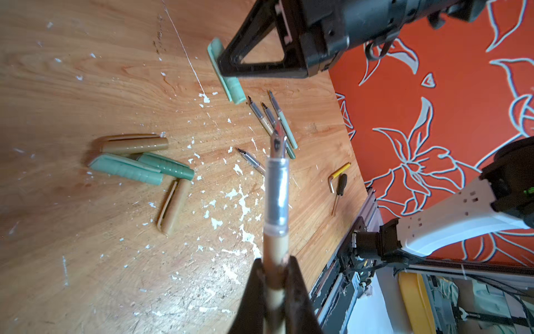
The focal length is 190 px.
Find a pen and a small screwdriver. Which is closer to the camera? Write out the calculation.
Pen: at (273, 100), depth ≈ 38.6 cm
Small screwdriver: at (342, 183), depth ≈ 52.2 cm
Depths: 38.6 < 52.2
Closer: pen
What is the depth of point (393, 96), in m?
0.65
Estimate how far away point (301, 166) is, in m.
0.42
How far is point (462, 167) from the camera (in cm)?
58.1
